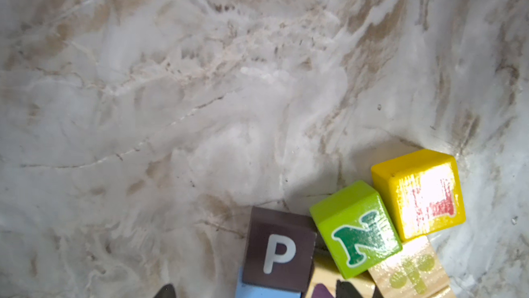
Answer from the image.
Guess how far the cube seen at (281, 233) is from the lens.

About 120 mm from the camera.

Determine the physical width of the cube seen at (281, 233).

Approximately 30 mm.

